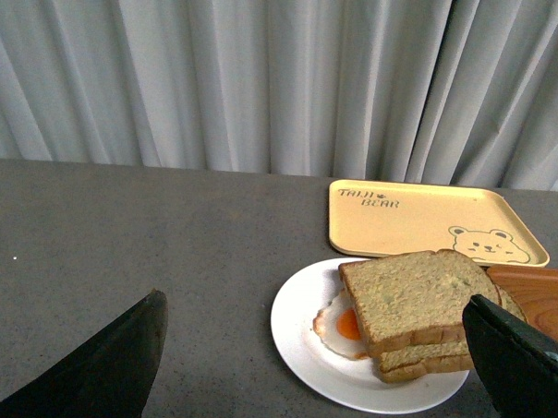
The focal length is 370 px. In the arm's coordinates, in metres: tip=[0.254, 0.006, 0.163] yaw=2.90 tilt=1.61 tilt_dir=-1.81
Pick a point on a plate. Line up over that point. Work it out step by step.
Plate: at (298, 356)
Spot straight below the gripper: below the image
Gap right in the image ≈ 0.016 m
Gap up in the image ≈ 0.169 m
Image right, in the arm's axes = (cos(yaw), sin(yaw)) = (cos(2.90), sin(2.90)) = (-0.971, 0.239)
Image up, in the arm's axes = (-sin(yaw), cos(yaw)) = (-0.239, -0.971)
Move = gap right * image right + gap up * image up = 0.016 * (-0.971, 0.239) + 0.169 * (-0.239, -0.971) = (-0.056, -0.160) m
Goal = tip + move = (0.254, 0.006) + (-0.056, -0.160) = (0.198, -0.154) m
Length of the move = sqrt((-0.056)^2 + (-0.160)^2) = 0.170 m
Lined up before moving (within 0.02 m)? 0.170 >= 0.02, so no
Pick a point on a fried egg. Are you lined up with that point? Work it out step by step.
Fried egg: at (340, 324)
Spot straight below the gripper: below the image
Gap right in the image ≈ 0.062 m
Gap up in the image ≈ 0.216 m
Image right, in the arm's axes = (cos(yaw), sin(yaw)) = (cos(2.90), sin(2.90)) = (-0.971, 0.239)
Image up, in the arm's axes = (-sin(yaw), cos(yaw)) = (-0.239, -0.971)
Move = gap right * image right + gap up * image up = 0.062 * (-0.971, 0.239) + 0.216 * (-0.239, -0.971) = (-0.112, -0.195) m
Goal = tip + move = (0.254, 0.006) + (-0.112, -0.195) = (0.142, -0.189) m
Length of the move = sqrt((-0.112)^2 + (-0.195)^2) = 0.225 m
Lined up (within 0.02 m)? 0.225 >= 0.02, so no
